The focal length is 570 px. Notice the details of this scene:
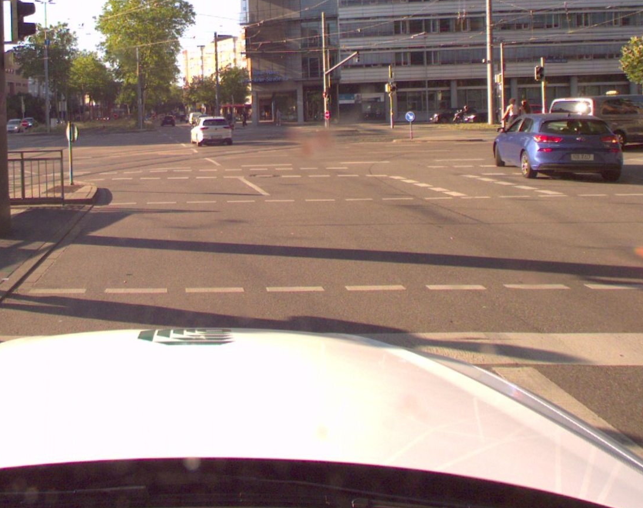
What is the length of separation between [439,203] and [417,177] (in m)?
3.83

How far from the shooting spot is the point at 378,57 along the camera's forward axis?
196 feet

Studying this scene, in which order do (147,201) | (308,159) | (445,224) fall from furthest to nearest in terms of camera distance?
(308,159) → (147,201) → (445,224)

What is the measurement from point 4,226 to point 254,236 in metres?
3.32

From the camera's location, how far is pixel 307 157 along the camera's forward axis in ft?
63.1

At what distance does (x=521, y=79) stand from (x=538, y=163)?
5419 cm

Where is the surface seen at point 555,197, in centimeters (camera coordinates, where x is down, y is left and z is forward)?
(-105, -386, 1119)

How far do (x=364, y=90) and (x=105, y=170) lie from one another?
50123 mm

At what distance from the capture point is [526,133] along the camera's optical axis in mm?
14074

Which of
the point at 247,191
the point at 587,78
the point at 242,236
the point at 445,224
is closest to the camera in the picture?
the point at 242,236

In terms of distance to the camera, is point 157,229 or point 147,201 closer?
point 157,229

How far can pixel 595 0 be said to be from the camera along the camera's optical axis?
6161 centimetres

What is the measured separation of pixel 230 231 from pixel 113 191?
185 inches

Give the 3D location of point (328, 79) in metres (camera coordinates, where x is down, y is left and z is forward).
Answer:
(-18.24, -0.78, 61.41)

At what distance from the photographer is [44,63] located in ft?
184

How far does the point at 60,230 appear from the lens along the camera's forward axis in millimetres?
7269

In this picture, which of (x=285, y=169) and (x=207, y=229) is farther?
(x=285, y=169)

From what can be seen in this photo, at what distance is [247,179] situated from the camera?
13514 millimetres

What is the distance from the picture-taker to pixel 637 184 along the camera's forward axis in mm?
13435

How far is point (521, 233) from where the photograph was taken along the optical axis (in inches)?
319

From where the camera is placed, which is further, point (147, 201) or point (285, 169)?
point (285, 169)

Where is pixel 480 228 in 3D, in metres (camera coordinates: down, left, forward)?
(-0.38, -1.94, 8.23)

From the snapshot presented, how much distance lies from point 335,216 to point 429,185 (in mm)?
4482
